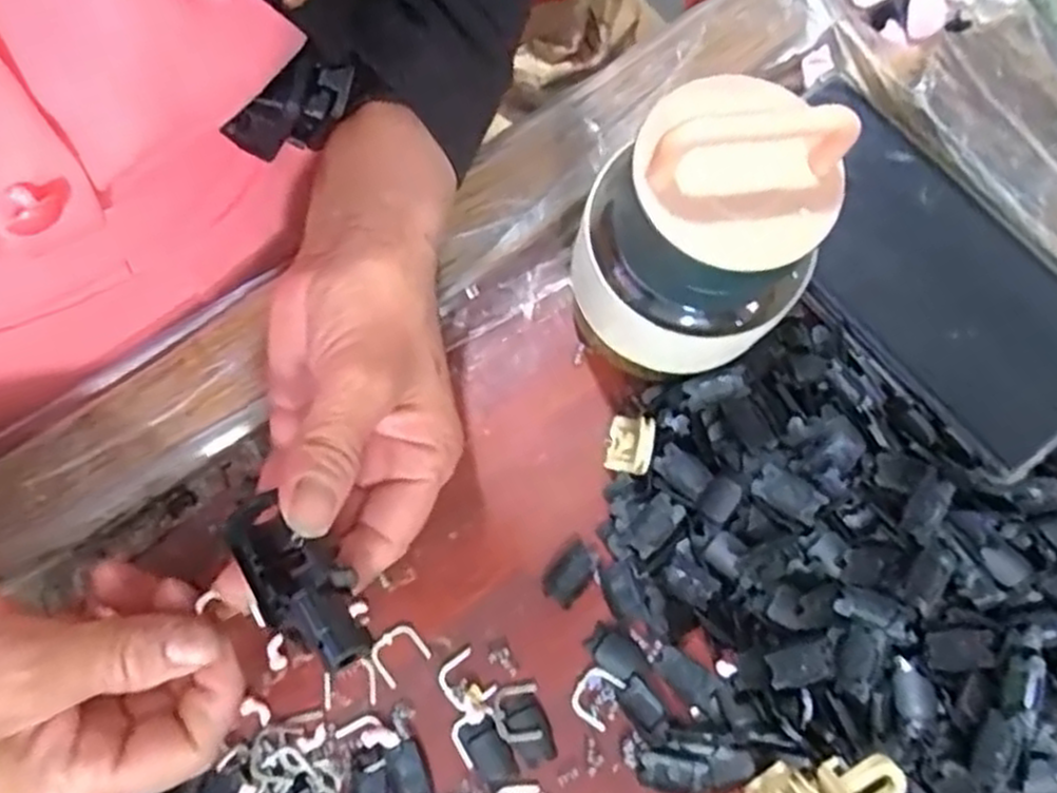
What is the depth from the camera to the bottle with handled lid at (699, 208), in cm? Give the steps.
Edges: (757, 77), (655, 378)
True size across the line of sight ≈ 10.1 cm
Size in the image = √((757 − 655)² + (378 − 77)²) = 318 px
Focal length ≈ 800 px
Distance from the camera = focal length × true size / size in the image = 800 × 10.1 / 318 = 25.4 cm
